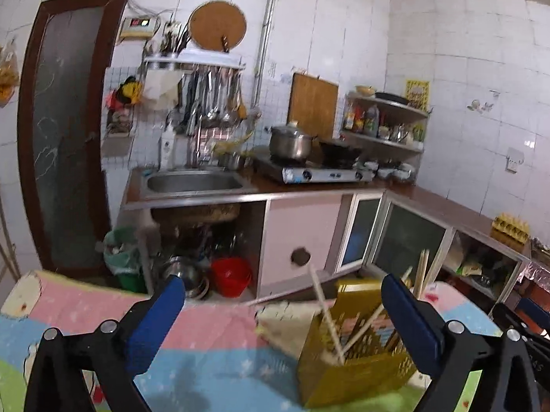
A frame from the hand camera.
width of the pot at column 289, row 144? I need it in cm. 23 cm
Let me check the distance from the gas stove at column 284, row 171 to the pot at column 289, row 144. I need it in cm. 19 cm
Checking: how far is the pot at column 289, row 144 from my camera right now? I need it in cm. 125 cm
